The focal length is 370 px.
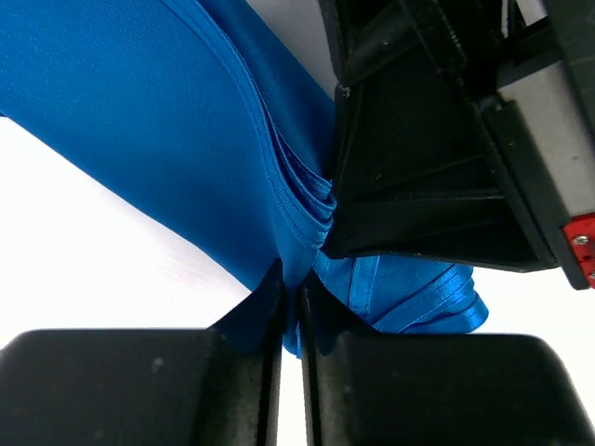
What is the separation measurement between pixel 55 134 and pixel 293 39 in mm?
101

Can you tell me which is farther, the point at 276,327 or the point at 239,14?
the point at 239,14

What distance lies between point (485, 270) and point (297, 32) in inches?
4.73

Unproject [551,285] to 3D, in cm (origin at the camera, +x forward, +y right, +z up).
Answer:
(15.4, 10.8, -2.6)

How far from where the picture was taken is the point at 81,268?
6.60 inches

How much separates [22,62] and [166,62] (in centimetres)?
5.4

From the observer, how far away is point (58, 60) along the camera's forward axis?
0.133m

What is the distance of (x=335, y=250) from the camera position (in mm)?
135

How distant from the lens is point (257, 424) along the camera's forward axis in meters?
0.064

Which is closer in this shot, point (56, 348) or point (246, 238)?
point (56, 348)

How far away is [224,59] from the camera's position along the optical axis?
0.127 meters

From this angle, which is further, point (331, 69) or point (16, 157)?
point (16, 157)

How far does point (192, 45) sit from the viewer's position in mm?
128

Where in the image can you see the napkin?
[167, 139]

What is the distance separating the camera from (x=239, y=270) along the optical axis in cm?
16.2

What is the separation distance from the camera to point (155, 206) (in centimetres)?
15.3

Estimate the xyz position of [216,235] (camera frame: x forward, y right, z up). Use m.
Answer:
(0.155, -0.035, -0.004)

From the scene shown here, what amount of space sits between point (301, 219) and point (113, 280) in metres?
0.102
